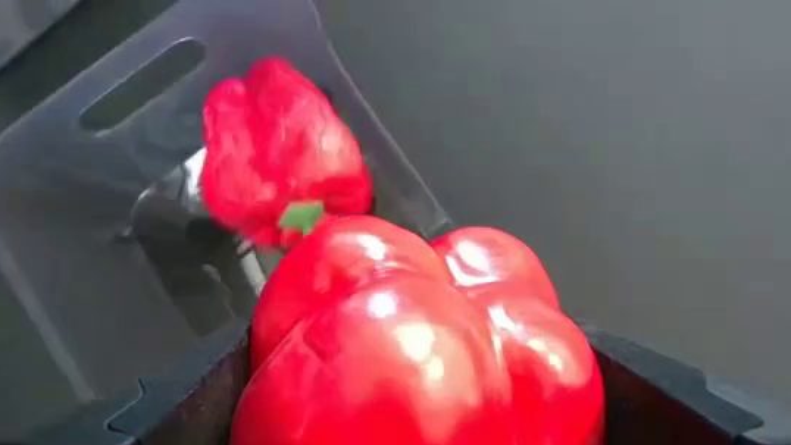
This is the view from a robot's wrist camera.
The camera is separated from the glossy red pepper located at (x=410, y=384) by 2.6 inches.
